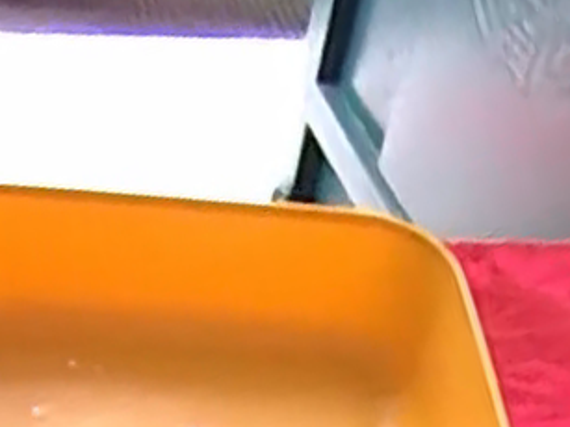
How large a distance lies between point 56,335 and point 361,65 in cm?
91.4

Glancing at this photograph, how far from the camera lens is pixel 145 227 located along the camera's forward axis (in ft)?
1.531

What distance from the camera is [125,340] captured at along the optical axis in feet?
1.547

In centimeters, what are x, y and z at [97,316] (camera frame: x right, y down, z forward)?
(-6.9, 3.8, 47.2)

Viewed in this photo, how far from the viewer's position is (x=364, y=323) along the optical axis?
47.6 centimetres

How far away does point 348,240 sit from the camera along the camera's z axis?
469mm

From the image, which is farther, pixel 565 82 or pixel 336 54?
pixel 336 54

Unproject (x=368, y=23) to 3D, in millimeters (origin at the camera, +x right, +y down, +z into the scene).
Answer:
(83, -193, 1332)

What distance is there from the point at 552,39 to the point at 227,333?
23.34 inches

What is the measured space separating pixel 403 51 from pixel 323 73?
15.6cm

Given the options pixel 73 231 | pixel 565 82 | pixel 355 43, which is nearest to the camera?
pixel 73 231

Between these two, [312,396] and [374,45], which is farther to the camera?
[374,45]

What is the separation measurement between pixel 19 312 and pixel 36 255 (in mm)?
23

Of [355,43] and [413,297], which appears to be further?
[355,43]

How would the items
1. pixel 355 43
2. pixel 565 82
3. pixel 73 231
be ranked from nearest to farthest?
1. pixel 73 231
2. pixel 565 82
3. pixel 355 43

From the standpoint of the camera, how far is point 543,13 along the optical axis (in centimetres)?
102.0

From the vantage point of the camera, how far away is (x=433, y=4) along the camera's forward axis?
1.236 m

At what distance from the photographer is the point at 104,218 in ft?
1.519

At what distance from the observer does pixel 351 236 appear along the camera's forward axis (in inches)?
18.44

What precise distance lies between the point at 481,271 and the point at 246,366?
126 millimetres

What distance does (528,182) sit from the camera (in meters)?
1.103

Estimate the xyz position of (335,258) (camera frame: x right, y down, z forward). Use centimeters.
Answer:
(1.8, 1.7, 47.0)

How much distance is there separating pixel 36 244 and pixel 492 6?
0.695 metres
